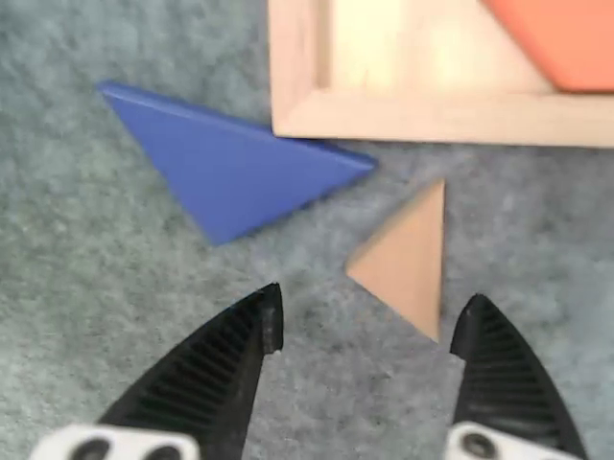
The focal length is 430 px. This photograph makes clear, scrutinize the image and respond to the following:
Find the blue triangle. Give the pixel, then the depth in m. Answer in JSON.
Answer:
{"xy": [229, 178], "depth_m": 0.112}

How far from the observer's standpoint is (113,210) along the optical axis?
12.5 cm

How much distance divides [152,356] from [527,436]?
0.117m

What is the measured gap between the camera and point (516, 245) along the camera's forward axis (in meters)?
0.126

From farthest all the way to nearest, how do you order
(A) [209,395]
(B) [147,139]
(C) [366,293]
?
1. (C) [366,293]
2. (B) [147,139]
3. (A) [209,395]

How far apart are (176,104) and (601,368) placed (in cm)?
15.6

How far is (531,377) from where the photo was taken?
0.092m

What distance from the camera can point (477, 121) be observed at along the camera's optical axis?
10.3cm

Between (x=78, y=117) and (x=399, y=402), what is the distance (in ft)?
0.451

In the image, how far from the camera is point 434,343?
0.473ft

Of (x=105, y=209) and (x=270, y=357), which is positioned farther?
(x=270, y=357)

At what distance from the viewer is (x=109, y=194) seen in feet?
0.403

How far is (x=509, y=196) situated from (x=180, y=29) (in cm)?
9.5

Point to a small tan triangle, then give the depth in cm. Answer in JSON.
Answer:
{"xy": [408, 259], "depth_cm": 12.3}

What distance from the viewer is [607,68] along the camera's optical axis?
0.308 feet

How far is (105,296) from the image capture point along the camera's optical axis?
139 mm

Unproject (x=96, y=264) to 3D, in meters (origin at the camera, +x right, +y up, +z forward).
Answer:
(-0.063, -0.012, 0.134)

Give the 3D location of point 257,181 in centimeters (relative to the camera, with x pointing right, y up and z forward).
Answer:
(-1.1, 1.1, 11.2)
